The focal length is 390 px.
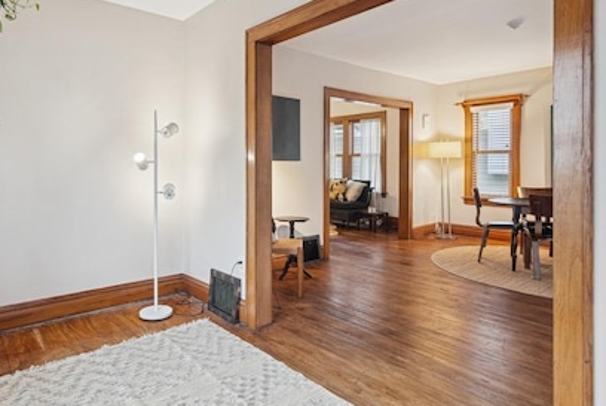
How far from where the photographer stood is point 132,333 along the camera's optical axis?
2775 millimetres

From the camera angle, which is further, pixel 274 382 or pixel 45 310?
pixel 45 310

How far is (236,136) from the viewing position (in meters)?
3.03

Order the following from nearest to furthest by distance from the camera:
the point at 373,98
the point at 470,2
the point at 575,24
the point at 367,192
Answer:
the point at 575,24 → the point at 470,2 → the point at 373,98 → the point at 367,192

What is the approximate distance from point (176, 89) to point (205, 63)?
42 cm

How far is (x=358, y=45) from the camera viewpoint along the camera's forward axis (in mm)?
4682

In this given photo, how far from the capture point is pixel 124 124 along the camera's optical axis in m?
3.16

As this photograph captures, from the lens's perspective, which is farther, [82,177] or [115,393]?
[82,177]

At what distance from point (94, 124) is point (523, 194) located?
557cm

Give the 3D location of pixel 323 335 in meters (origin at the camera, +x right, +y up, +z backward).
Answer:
(0.11, -0.92, -2.96)

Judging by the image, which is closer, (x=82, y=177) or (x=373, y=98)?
(x=82, y=177)

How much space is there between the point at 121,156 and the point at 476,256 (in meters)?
4.64

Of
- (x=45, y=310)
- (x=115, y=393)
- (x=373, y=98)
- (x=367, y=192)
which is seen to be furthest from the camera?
(x=367, y=192)

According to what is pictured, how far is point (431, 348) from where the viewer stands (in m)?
2.86

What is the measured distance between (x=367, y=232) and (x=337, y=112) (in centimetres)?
259

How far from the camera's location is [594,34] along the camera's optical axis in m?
1.47

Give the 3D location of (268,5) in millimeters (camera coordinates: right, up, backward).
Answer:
(-258, 1402, -2669)

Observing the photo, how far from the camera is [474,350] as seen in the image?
113 inches

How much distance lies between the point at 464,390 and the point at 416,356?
1.27ft

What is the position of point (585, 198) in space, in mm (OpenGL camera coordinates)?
(946, 28, -1522)

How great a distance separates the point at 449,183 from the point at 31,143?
655cm

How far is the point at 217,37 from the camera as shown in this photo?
3144mm

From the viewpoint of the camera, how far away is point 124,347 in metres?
2.54
